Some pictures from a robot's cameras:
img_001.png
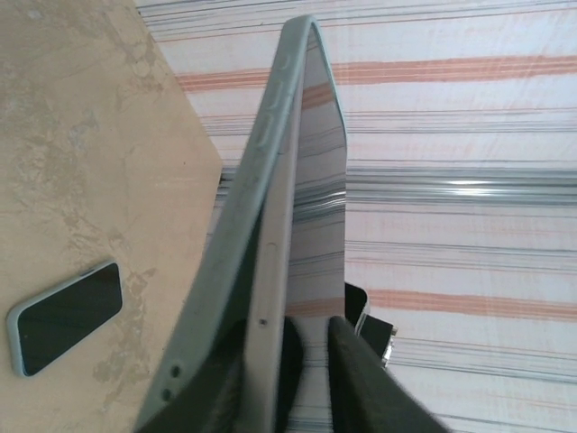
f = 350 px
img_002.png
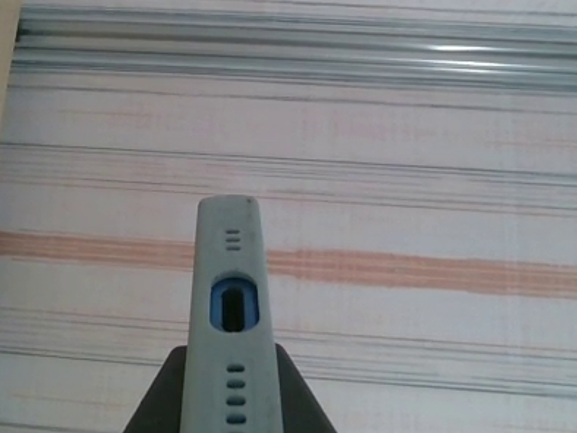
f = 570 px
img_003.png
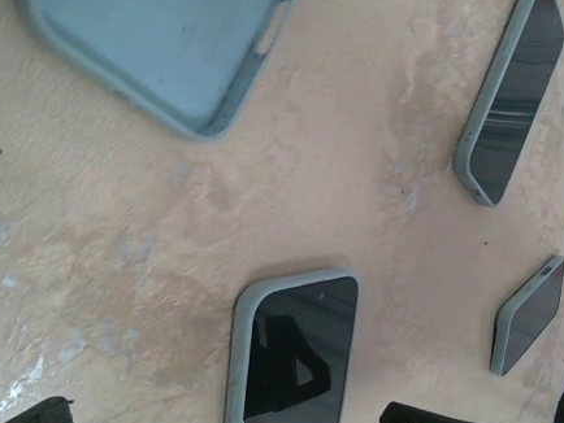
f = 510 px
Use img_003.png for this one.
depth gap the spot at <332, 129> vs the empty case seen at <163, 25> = 6.8 cm
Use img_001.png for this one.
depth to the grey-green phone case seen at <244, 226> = 8.8 cm
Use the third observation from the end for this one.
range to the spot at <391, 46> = 50.2 cm
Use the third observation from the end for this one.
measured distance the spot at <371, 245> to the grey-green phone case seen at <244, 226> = 69.4 cm
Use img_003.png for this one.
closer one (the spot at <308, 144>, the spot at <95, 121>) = the spot at <95, 121>
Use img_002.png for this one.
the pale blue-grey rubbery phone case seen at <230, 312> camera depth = 9.2 cm
